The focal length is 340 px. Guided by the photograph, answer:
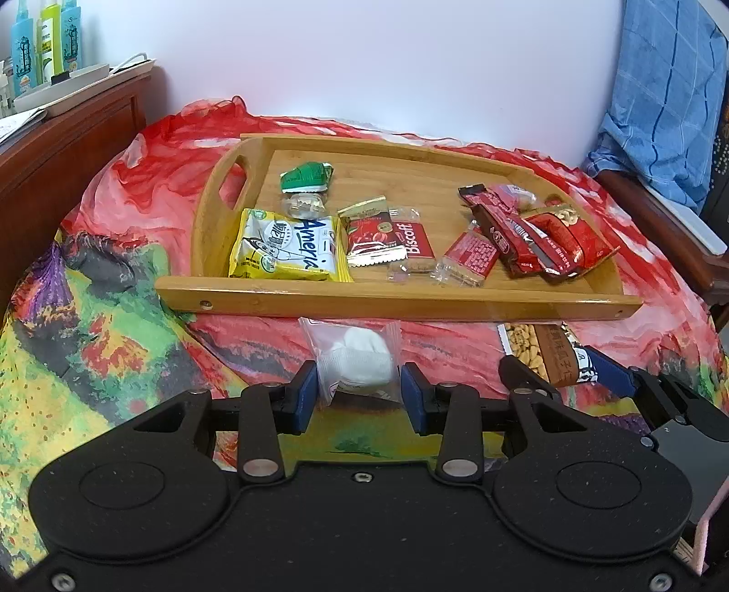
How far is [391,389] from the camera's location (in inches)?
6.19

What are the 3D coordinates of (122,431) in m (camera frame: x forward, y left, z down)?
(0.061, 0.057, 0.034)

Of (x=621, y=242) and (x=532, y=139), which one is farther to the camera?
(x=532, y=139)

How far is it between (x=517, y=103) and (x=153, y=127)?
693mm

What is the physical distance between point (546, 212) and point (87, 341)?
392mm

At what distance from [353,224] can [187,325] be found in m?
0.135

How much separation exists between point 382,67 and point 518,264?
1.600ft

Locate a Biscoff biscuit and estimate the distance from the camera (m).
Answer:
[413,239], 0.251 m

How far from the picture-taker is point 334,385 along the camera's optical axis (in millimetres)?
150

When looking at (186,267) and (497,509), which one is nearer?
(497,509)

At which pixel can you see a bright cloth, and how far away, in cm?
(105, 328), 17.9 cm

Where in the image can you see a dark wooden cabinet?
(69, 137)

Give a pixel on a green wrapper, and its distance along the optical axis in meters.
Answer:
[305, 176], 0.263 meters

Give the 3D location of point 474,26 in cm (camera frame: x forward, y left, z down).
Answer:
(46.7, -20.8, -48.5)

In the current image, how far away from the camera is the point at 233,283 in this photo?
0.597ft

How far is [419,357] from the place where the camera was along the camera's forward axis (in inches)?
7.75

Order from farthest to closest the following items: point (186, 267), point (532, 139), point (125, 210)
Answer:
1. point (532, 139)
2. point (125, 210)
3. point (186, 267)

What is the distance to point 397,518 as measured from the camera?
4.8 cm

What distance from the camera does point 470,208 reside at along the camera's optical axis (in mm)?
318

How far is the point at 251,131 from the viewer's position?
43.9 cm

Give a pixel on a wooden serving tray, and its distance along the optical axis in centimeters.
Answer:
(397,308), 19.9 centimeters

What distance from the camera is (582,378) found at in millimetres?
184

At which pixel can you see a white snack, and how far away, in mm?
(358, 360), 153 mm
